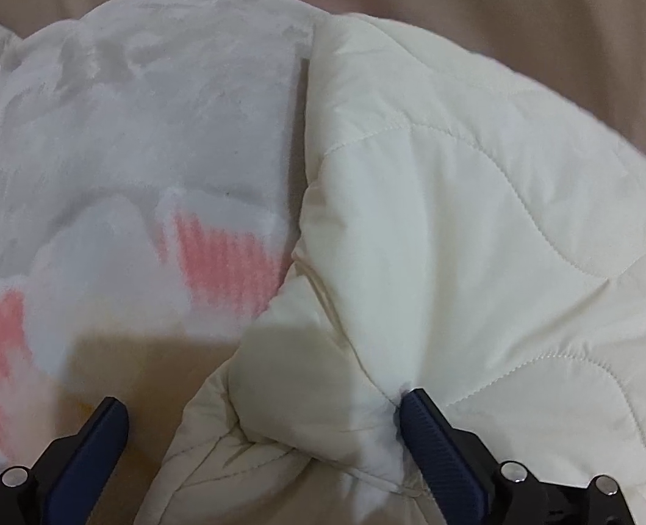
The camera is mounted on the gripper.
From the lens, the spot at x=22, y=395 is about 9 cm away.
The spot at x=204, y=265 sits 14 cm from the camera.
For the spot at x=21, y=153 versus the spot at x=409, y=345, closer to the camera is the spot at x=409, y=345.
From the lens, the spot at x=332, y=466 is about 10 cm away.
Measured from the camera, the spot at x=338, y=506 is 9 cm away.
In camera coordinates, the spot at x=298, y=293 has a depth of 11 cm.
